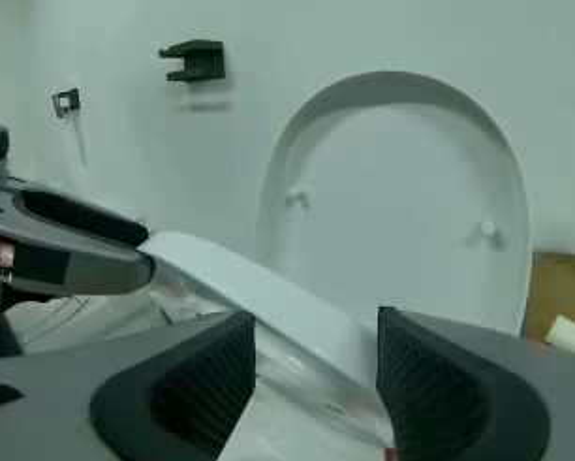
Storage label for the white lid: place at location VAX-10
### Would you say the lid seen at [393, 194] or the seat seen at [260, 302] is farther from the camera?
the lid

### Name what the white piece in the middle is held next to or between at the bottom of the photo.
Two dark, textured gripper fingers

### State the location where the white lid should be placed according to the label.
The white lid should be placed at location VAX-10.

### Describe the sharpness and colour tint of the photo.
The photo is slightly soft, with a cool greenish tint.

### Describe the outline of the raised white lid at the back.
Rounded oval

